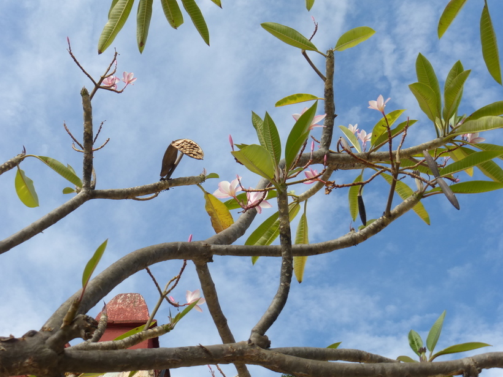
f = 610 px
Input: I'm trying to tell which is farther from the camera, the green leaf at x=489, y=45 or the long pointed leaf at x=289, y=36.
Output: long pointed leaf
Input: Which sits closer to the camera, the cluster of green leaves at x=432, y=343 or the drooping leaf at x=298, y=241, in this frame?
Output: cluster of green leaves
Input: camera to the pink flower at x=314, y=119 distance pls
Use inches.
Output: 53.6
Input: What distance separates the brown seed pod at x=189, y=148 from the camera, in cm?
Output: 168.2
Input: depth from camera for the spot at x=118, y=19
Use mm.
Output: 1725
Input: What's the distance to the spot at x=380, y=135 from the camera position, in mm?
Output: 1829
